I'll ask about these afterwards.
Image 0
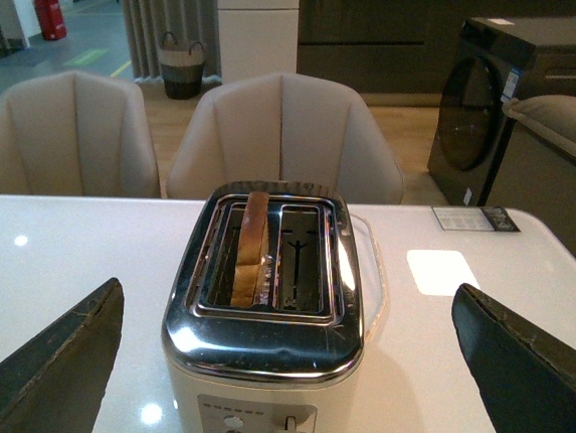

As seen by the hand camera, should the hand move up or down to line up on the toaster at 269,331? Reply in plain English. For pointing at the toaster at 269,331, the required shift in the wrist image is down.
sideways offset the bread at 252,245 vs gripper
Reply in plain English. The TCP must translate sideways to align with the bread at 252,245, by 10 mm left.
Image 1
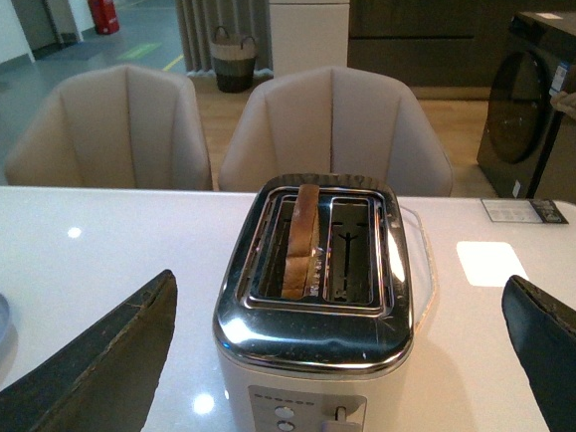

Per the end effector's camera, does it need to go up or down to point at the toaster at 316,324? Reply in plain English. Seen from the hand camera, aiming at the toaster at 316,324 calls for a shift down.
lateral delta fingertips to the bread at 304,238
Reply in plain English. Lining my fingers up with the bread at 304,238 takes a sideways move of 10 mm left.
